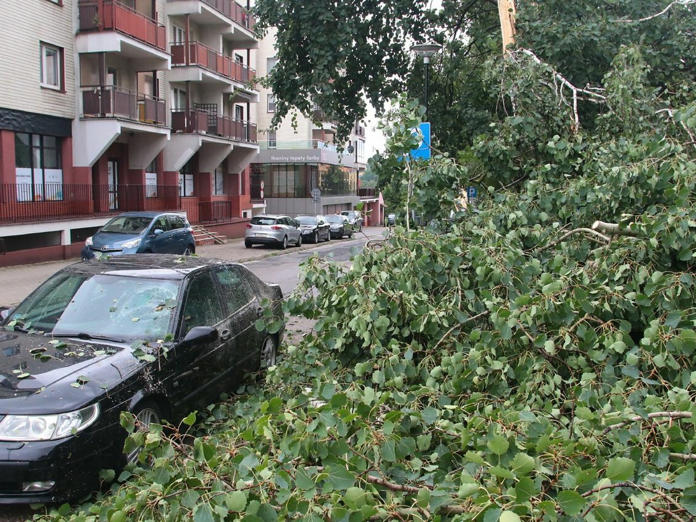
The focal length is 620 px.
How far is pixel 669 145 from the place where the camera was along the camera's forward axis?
5.60 m

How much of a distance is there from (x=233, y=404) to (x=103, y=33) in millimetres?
19753

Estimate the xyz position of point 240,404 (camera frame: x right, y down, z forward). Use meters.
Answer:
(-0.94, 1.25, 5.41)

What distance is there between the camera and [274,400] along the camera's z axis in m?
2.80

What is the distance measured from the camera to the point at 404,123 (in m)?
5.92

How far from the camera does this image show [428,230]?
5.87 meters

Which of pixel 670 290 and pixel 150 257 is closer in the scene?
pixel 670 290

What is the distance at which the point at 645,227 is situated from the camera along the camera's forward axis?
4.43m

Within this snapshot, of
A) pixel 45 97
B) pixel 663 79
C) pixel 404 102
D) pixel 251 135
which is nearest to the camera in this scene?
pixel 404 102

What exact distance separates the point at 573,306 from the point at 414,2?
10980mm

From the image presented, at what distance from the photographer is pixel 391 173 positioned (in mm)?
6569

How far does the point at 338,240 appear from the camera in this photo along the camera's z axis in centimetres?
3821

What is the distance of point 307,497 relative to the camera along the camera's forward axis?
228cm

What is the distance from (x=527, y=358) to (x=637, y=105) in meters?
5.61

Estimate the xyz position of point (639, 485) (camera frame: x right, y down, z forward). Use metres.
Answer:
(1.06, 0.82, 2.29)

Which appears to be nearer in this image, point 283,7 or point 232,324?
point 232,324

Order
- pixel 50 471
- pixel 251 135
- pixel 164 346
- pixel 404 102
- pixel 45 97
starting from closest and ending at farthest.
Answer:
1. pixel 50 471
2. pixel 164 346
3. pixel 404 102
4. pixel 45 97
5. pixel 251 135

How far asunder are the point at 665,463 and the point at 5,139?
2082 cm

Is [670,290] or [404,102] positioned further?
[404,102]

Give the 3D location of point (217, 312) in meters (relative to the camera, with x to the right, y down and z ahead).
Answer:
(-1.27, 0.50, 6.08)

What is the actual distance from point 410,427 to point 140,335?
9.82ft

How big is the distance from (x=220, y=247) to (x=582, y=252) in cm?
2381

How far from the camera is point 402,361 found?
159 inches
